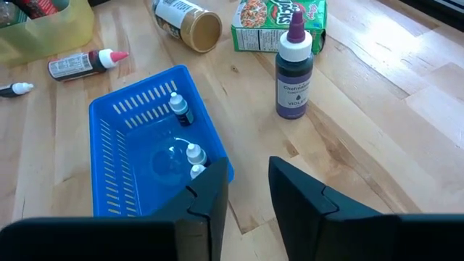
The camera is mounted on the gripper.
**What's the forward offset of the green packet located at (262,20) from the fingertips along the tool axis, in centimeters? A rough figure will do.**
~25 centimeters

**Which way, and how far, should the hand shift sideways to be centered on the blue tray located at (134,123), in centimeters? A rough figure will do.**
Left: 13 centimeters

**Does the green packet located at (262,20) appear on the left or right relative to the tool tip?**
Right

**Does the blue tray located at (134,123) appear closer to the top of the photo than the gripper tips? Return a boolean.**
True

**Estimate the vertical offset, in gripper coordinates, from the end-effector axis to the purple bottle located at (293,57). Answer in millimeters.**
Up: 42 millimeters

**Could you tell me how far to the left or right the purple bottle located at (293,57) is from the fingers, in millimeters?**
Right: 43 millimeters

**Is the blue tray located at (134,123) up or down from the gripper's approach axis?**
Down

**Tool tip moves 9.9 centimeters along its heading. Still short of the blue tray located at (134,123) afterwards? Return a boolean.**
True

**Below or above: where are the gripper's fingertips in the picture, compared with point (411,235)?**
Above

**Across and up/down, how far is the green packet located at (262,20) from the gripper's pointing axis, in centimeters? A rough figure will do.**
Right: 3 centimeters; up: 8 centimeters

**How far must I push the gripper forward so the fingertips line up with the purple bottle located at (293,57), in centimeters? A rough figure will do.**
~11 centimeters

